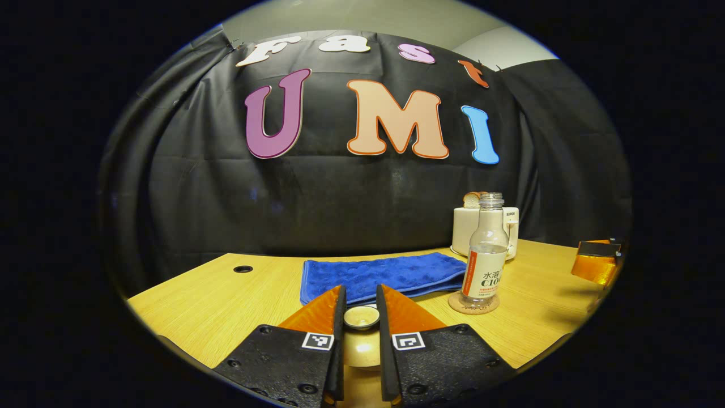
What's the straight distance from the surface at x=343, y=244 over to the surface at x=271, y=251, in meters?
0.230 meters.
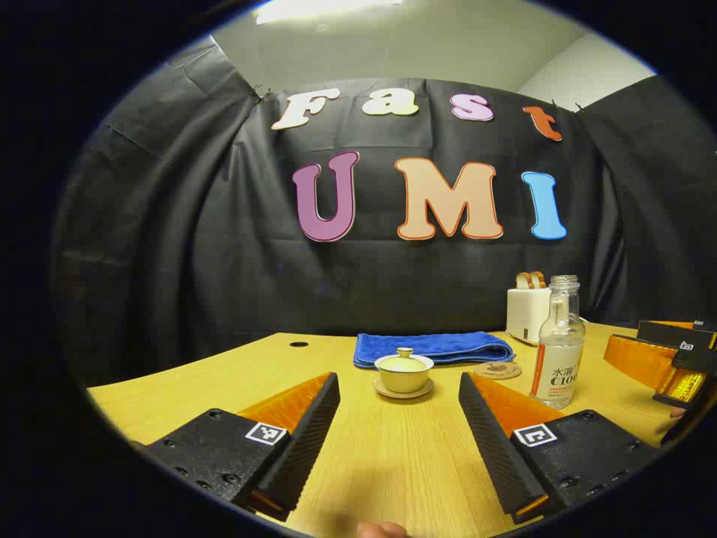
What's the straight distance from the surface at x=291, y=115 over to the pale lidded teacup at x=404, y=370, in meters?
1.123 meters.
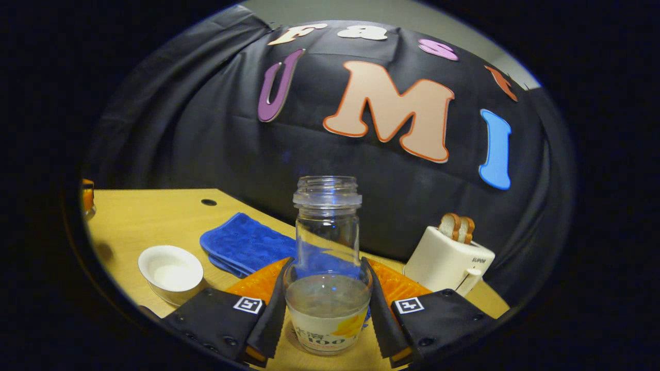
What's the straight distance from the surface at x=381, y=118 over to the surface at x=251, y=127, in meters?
0.465 meters.
